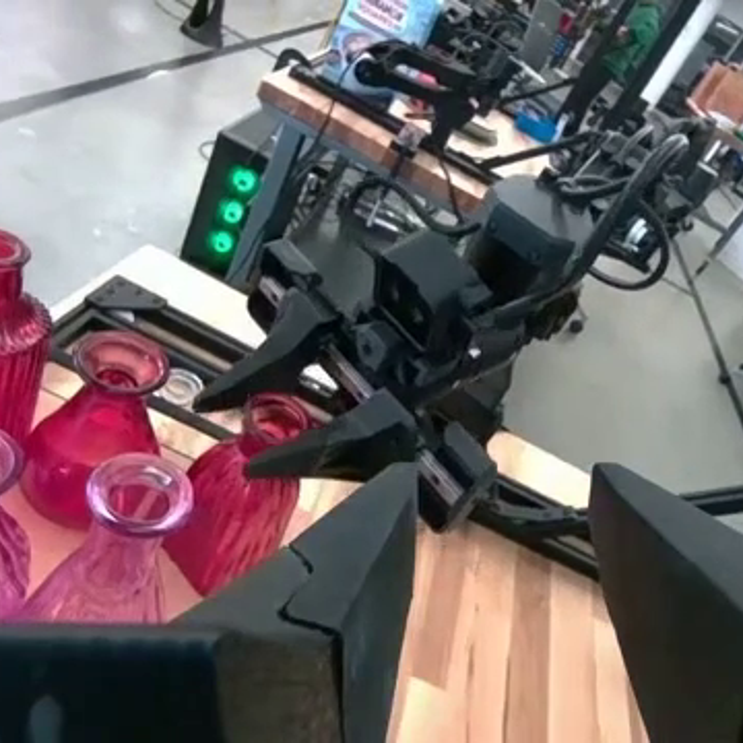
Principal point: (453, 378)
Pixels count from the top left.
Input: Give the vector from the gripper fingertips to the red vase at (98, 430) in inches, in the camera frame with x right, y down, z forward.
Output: [-7.5, 0.3, 9.0]
